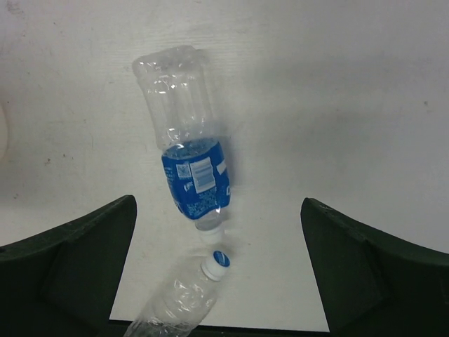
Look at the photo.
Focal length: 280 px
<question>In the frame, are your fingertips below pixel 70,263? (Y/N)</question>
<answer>N</answer>
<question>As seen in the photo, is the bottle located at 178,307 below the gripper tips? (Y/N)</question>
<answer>Y</answer>
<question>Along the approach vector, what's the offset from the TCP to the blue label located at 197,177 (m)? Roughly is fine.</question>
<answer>0.08 m</answer>
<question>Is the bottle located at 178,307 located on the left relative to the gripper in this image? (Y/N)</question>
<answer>Y</answer>
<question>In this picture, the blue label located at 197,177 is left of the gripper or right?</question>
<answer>Left</answer>
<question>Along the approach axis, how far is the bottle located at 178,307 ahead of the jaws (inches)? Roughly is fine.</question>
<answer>1 in</answer>
